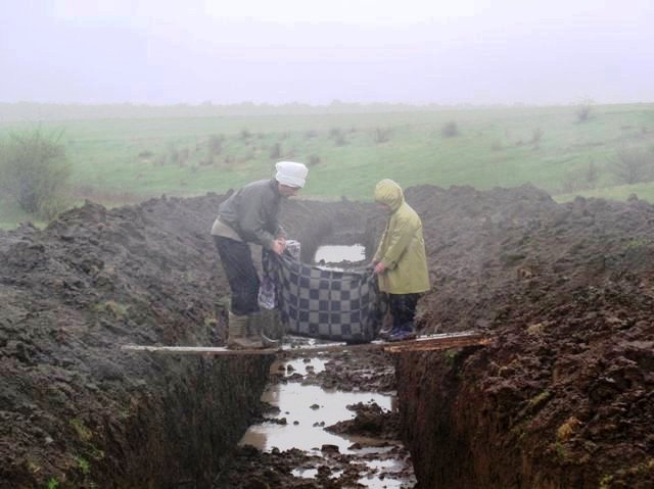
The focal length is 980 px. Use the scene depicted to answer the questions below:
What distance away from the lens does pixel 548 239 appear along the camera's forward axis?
16.8 m

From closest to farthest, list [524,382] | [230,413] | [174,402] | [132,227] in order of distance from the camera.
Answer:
1. [524,382]
2. [174,402]
3. [230,413]
4. [132,227]

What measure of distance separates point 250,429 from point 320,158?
46865mm

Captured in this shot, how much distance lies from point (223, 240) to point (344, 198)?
36.1 m

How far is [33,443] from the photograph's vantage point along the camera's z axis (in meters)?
7.94

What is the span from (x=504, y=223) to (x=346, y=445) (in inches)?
361

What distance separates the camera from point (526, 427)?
8.34 meters

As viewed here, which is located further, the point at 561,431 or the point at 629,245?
the point at 629,245

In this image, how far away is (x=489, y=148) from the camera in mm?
58250

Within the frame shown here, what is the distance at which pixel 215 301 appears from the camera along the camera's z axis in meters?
16.5

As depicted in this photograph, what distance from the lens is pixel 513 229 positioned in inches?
796

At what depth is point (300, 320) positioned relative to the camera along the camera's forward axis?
11375mm

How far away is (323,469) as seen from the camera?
1323 cm

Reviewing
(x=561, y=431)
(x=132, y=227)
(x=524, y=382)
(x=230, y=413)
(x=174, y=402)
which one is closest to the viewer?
(x=561, y=431)

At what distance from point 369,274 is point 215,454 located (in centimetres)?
339

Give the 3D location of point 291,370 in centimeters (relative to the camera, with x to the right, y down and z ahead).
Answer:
(-71, 252, 1970)

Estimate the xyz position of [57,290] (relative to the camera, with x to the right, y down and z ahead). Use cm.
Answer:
(-343, 59, 1255)

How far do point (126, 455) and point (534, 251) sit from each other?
28.4 feet

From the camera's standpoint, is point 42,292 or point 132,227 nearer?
point 42,292

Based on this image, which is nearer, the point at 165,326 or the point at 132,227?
the point at 165,326

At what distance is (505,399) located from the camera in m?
9.05

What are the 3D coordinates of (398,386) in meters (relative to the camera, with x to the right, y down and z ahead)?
(1.16, 2.32, 16.11)

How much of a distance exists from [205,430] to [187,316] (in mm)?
2558
